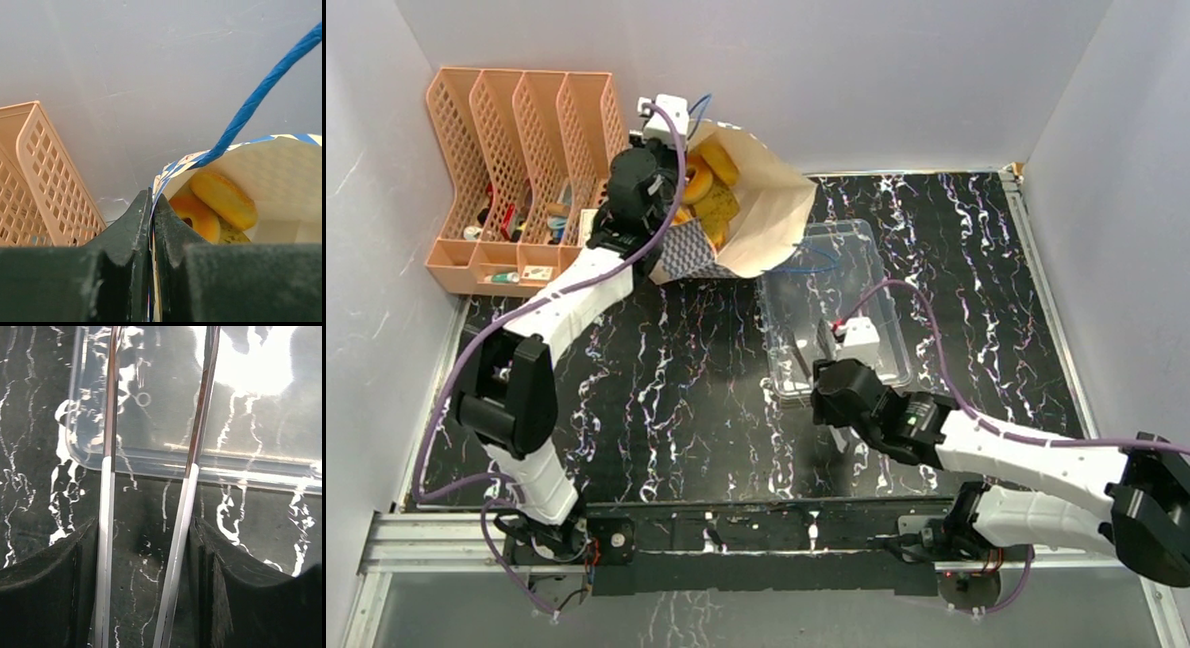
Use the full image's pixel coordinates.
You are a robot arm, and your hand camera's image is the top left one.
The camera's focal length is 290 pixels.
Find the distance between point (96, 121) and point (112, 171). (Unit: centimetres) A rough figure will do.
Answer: 10 cm
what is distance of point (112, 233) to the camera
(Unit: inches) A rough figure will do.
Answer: 4 in
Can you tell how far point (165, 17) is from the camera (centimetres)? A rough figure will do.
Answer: 33 cm
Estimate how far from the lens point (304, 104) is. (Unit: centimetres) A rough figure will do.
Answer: 43 cm
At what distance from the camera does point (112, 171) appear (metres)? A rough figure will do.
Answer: 0.48 m
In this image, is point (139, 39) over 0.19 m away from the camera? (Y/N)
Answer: Y
